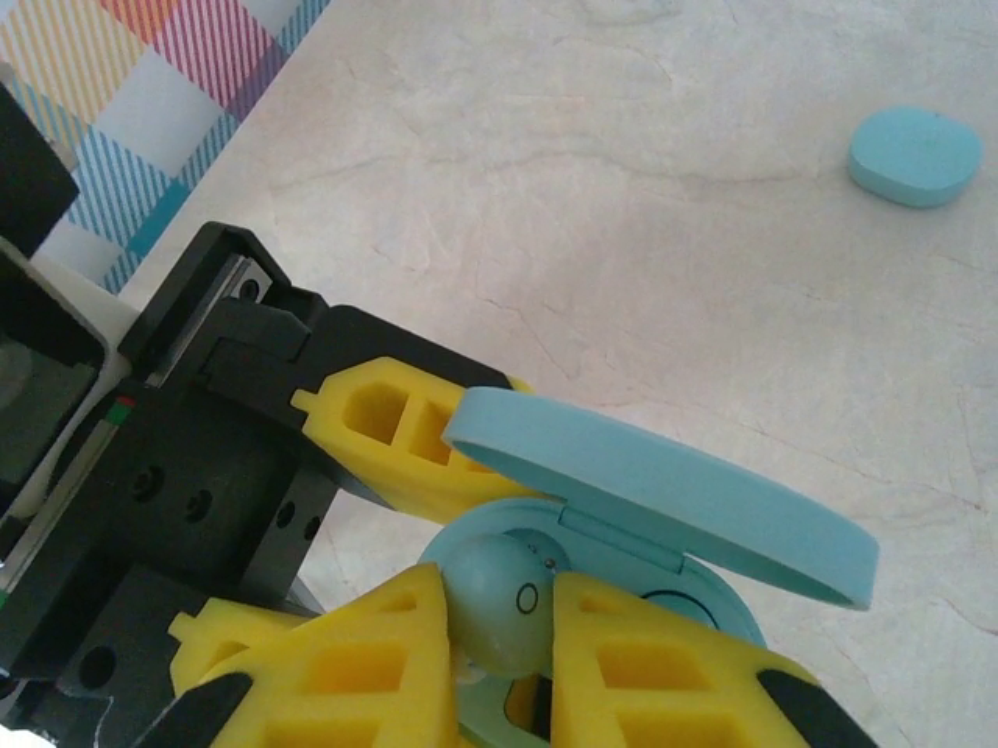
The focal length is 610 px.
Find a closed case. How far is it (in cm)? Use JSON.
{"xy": [916, 156], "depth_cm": 30.9}
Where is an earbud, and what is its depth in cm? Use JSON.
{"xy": [499, 599], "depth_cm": 8.1}
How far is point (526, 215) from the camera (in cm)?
42.1
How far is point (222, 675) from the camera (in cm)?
6.3
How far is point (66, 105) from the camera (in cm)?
51.7
